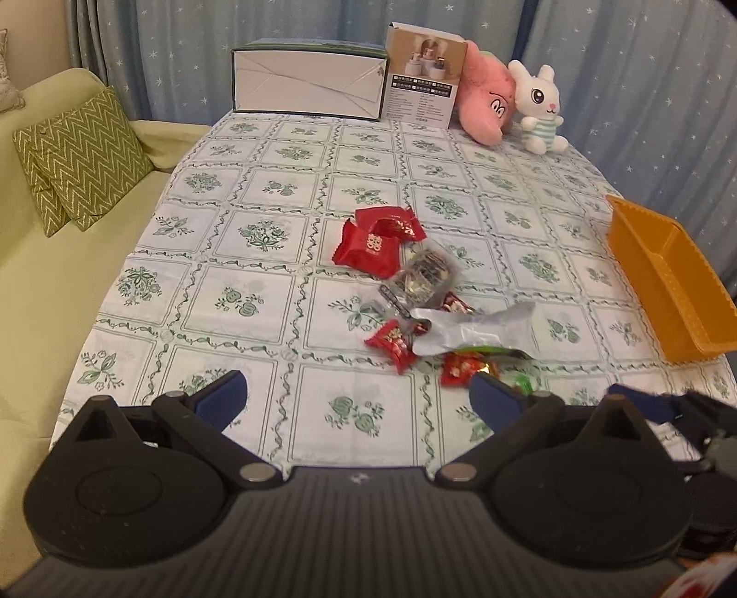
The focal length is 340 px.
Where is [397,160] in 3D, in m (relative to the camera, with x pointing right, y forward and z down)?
(0.055, 0.465, -0.186)

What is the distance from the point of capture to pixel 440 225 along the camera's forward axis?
1.254ft

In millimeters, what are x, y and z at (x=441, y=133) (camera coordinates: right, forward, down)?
(152, 572, -289)

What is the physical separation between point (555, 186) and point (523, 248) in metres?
0.23

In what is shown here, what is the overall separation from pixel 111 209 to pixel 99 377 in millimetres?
911

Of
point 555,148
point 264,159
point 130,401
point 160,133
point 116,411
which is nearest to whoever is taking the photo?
point 116,411

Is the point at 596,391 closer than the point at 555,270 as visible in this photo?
Yes

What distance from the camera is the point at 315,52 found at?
1.559 ft

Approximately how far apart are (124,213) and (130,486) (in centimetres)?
106.5

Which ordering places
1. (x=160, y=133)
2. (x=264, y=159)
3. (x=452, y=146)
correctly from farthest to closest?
(x=160, y=133), (x=452, y=146), (x=264, y=159)

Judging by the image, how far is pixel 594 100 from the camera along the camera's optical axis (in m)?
0.67

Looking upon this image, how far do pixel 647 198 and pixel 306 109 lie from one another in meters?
1.01

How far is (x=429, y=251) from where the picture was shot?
0.30 m

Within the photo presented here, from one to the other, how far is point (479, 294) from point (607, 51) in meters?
0.86

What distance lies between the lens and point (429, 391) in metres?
0.24

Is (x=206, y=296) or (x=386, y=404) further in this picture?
(x=206, y=296)

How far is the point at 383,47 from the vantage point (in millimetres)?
572

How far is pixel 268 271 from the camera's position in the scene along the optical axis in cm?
30.4

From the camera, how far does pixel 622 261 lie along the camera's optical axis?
37.6cm

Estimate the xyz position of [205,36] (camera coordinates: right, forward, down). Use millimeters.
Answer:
(-482, 781, -803)

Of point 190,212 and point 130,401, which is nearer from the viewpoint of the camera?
point 130,401

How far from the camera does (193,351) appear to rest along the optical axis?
240 mm

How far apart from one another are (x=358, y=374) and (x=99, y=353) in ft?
0.70
